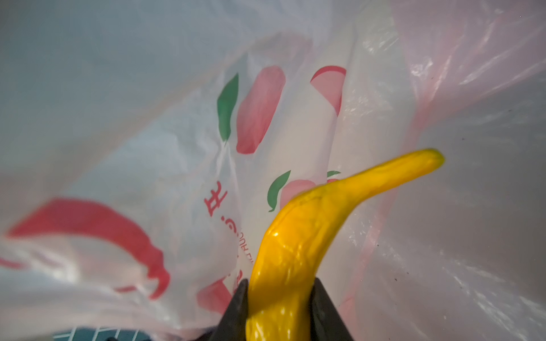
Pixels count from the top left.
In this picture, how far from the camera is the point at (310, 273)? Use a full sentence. From the look of it, the point at (310, 273) is 8.3 cm from the camera.
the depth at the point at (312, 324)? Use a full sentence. In this image, the depth of the point at (312, 324) is roughly 7.7 cm.
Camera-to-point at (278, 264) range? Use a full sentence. From the look of it, the point at (278, 264) is 8.3 cm from the camera.
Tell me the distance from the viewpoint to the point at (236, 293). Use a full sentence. The camera's distance to the point at (236, 293) comes out to 8.2 cm.
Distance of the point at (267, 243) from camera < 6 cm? No.
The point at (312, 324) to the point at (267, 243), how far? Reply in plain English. Straight-line distance, the point at (312, 324) to the point at (267, 243): 3.4 cm.
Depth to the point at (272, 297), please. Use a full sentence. The point at (272, 297) sits 8.0 cm from the camera.
